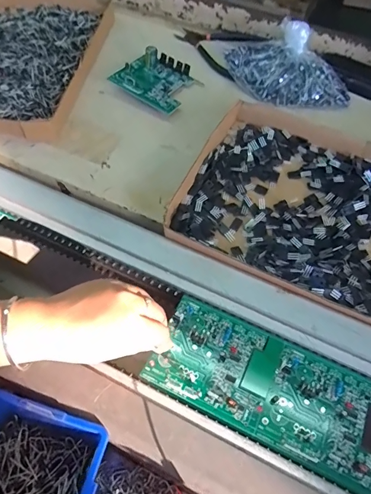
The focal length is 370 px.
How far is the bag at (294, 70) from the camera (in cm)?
52.9
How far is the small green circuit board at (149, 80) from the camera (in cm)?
54.4
